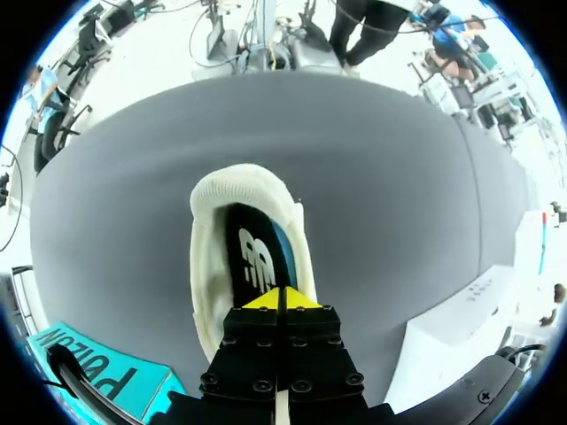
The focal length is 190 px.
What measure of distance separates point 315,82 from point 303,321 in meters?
0.269

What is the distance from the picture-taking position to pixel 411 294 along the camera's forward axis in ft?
0.652

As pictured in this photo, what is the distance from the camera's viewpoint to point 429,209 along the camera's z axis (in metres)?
0.209

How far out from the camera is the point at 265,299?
3.70 inches

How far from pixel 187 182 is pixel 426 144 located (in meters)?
0.343

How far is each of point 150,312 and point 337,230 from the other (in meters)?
0.248

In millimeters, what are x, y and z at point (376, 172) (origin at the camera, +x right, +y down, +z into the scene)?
(112, -55, 203)

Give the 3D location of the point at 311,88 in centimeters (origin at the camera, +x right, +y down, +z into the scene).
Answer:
(3.7, -17.0, 20.5)

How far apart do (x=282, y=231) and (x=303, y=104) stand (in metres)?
0.177

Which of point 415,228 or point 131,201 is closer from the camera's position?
point 131,201

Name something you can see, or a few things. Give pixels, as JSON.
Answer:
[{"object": "insole", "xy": [257, 258]}]

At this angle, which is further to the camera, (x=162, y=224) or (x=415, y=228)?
(x=415, y=228)

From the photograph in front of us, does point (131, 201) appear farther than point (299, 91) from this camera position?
No

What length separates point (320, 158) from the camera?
7.78 inches

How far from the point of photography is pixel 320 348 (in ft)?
0.203

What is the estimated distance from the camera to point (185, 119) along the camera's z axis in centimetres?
18.7

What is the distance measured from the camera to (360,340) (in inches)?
7.42

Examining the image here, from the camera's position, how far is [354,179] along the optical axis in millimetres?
200
